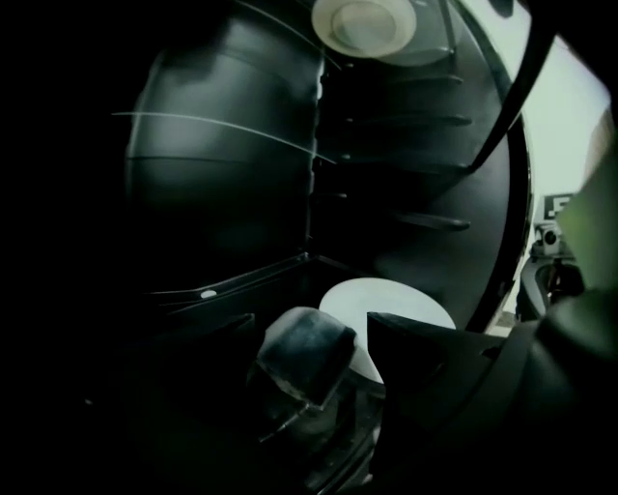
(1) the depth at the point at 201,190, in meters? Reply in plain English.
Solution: About 0.151 meters.
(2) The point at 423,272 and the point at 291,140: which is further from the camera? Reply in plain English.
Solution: I'd go with the point at 291,140.
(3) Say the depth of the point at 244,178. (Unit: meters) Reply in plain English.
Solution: It's 0.185 meters away.
